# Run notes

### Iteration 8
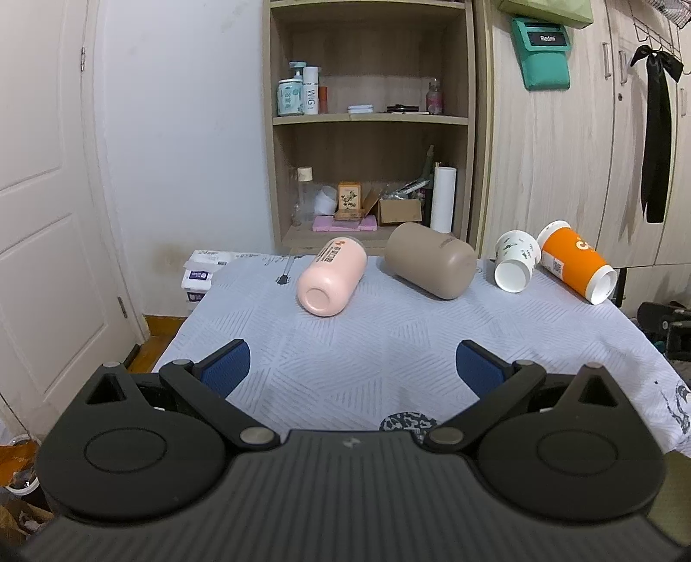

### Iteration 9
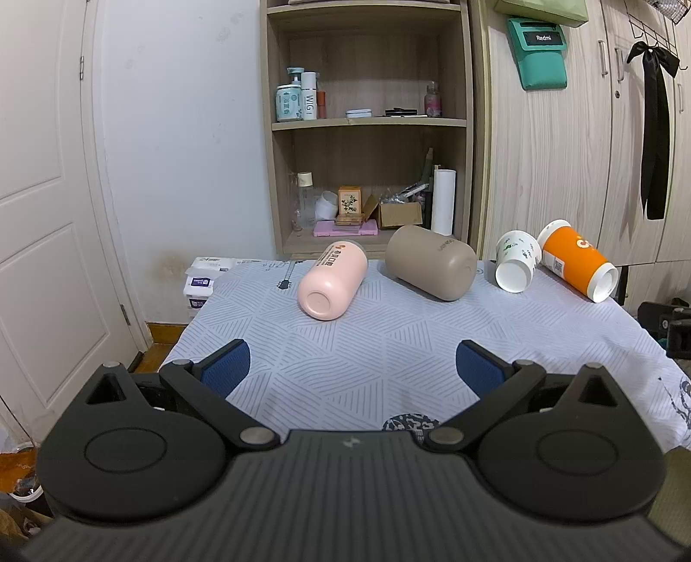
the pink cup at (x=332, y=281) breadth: 2.3 in
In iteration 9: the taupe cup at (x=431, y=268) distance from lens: 14.6 in
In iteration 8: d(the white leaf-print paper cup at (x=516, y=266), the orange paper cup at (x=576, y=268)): 4.1 in
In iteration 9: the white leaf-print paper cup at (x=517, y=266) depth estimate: 15.1 in
